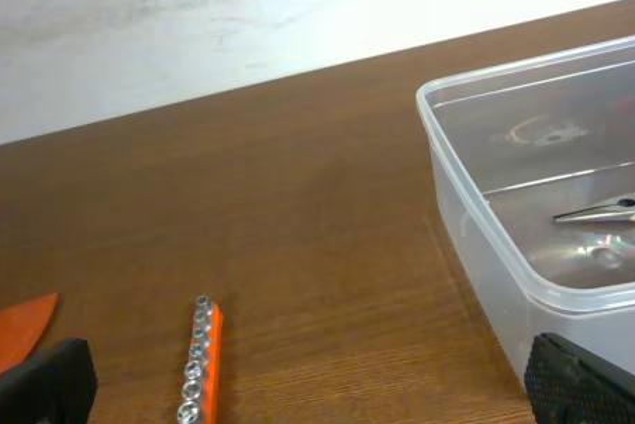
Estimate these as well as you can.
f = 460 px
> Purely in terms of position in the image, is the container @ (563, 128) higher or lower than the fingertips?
higher
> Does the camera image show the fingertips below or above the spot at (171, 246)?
below
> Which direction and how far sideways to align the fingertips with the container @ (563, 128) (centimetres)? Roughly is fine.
17 right
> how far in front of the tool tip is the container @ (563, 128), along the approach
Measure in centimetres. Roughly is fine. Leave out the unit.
24
